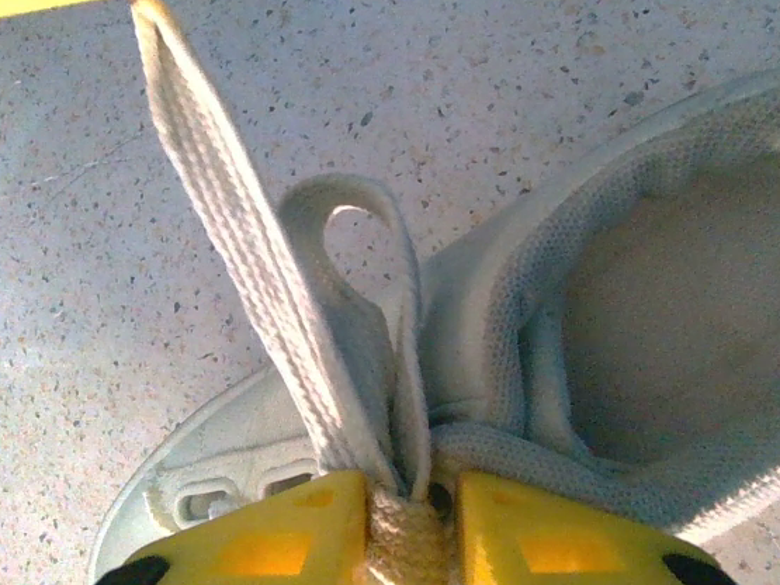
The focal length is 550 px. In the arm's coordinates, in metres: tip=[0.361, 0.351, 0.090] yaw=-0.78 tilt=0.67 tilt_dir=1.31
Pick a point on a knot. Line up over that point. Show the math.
Knot: pixel (405, 544)
Spot straight below the gripper: (410, 498)
Error right in the image ≈ 0.004 m
Error up in the image ≈ -0.004 m
Image right, in the arm's axes = (cos(yaw), sin(yaw)) = (cos(-0.78), sin(-0.78)) = (0.711, -0.703)
Image up, in the arm's axes = (-sin(yaw), cos(yaw)) = (0.703, 0.711)
Move = error right × image right + error up × image up = 0.004 × (0.711, -0.703) + (-0.004) × (0.703, 0.711) = (0.000, -0.006) m
Goal = tip + move = (0.361, 0.351) + (0.000, -0.006) = (0.361, 0.345) m
Length of the move = √(0.000² + (-0.006)²) = 0.006 m
Lined up already (within 0.02 m)? 0.006 < 0.02, so yes
